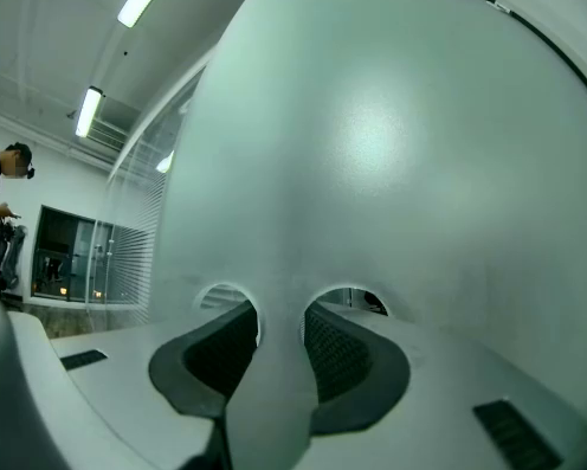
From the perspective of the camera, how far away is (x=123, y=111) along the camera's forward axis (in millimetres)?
1937

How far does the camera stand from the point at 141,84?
1.59 metres

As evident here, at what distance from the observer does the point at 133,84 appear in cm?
153.9

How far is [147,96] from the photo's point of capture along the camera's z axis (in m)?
1.83

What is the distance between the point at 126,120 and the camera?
83.56 inches
